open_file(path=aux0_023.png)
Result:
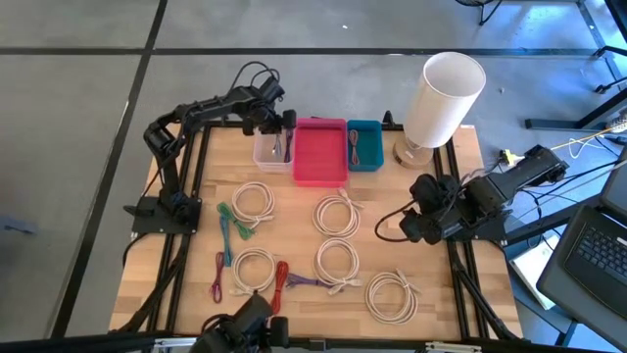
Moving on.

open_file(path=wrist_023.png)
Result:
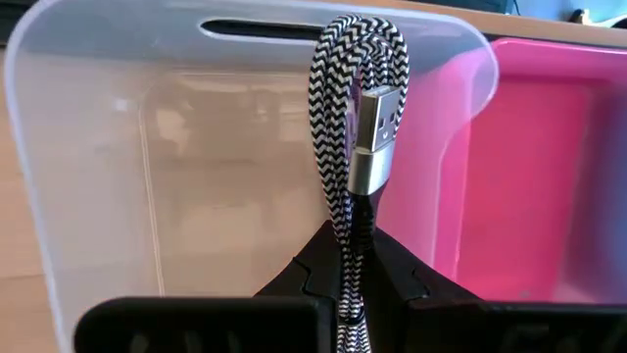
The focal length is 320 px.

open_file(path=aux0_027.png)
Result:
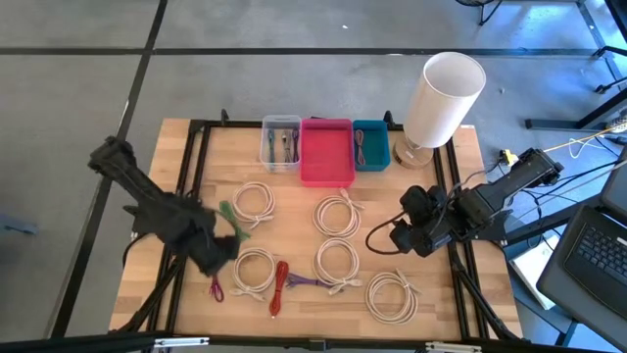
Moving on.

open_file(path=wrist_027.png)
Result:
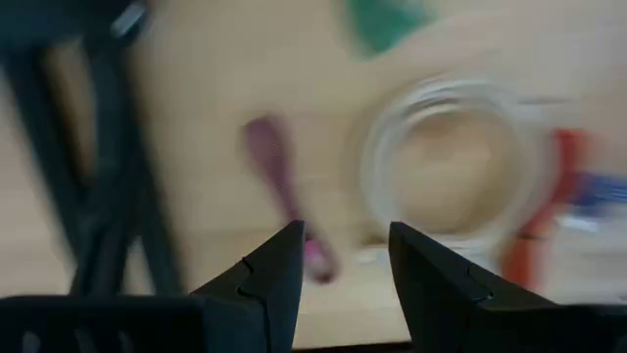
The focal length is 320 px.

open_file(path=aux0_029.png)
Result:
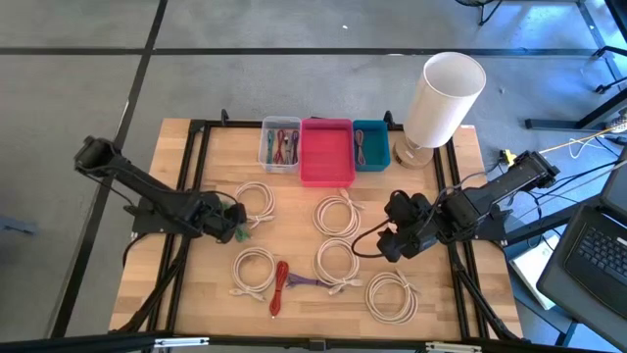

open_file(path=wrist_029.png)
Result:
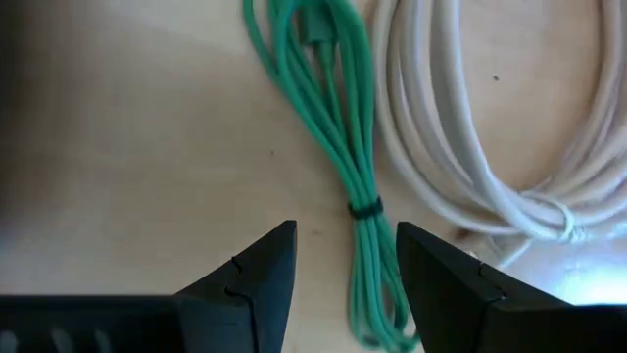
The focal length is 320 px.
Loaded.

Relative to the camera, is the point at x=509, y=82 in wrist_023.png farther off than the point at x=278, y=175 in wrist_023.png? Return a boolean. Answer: true
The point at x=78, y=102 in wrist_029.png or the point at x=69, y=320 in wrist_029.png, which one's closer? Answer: point at x=69, y=320 in wrist_029.png
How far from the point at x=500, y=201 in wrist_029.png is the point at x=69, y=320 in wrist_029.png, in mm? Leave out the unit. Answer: 140
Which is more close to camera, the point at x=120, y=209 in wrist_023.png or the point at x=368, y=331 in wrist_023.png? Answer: point at x=368, y=331 in wrist_023.png
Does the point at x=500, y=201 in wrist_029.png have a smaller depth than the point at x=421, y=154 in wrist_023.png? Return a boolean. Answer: true
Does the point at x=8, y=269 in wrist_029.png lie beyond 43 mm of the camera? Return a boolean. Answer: true
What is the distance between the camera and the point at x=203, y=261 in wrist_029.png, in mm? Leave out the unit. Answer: 121
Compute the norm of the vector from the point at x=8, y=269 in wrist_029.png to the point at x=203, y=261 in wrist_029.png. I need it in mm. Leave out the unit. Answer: 61
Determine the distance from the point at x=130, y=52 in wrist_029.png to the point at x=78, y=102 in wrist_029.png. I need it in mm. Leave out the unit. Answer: 23
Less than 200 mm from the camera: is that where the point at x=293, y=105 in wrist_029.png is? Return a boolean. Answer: true
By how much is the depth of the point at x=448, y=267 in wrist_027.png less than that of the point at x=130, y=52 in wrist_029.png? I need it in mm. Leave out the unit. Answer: 27
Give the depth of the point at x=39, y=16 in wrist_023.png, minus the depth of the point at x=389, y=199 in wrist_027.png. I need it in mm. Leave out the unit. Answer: -142
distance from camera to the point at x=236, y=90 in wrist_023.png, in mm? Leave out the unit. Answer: 155
